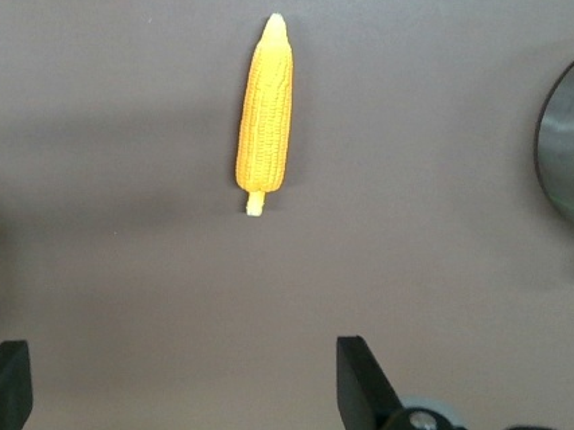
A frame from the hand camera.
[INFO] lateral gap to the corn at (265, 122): Right: 6 cm
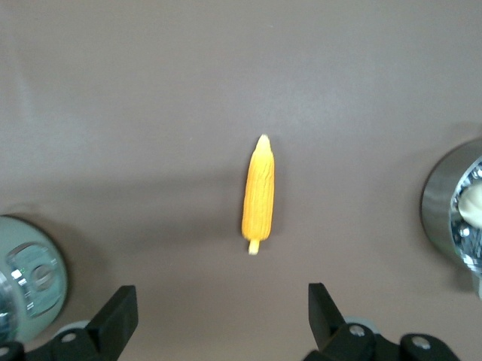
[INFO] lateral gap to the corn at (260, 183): Right: 4 cm
